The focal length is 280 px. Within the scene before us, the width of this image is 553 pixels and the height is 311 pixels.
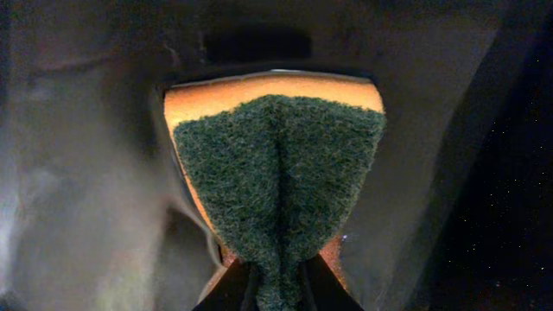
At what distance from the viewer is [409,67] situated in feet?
0.32

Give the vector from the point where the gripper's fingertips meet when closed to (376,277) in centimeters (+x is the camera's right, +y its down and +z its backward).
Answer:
(4.4, 1.9, -2.7)

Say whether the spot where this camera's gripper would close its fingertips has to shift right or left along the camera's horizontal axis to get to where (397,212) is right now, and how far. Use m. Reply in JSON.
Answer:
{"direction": "right", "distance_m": 0.049}

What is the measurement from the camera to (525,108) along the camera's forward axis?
0.10m

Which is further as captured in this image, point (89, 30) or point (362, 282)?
point (362, 282)

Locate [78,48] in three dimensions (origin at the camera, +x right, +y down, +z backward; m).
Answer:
(-0.061, -0.033, -0.085)

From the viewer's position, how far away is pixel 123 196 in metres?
0.10

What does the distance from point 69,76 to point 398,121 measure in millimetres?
111

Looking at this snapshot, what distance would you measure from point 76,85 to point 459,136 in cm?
13.4

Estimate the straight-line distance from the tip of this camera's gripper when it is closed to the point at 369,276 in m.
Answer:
0.05

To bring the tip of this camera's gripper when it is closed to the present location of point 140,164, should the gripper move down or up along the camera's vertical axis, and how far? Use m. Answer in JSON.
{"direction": "up", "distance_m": 0.031}

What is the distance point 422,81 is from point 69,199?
0.13 meters

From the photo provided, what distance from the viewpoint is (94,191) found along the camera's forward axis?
3.88 inches

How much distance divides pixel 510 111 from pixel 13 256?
19.3 cm

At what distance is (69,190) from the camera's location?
0.321 ft

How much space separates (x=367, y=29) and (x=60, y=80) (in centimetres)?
9.9

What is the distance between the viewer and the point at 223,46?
0.09 meters

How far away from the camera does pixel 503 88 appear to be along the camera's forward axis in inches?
3.99

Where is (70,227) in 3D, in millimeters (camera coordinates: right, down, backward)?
(-76, 26, -102)

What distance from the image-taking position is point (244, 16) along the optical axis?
0.284ft

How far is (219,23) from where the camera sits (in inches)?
3.40

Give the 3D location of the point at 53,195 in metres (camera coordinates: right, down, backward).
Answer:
(-0.079, 0.014, -0.098)

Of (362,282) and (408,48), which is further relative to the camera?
(362,282)

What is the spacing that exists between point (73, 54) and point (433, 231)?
0.15 meters
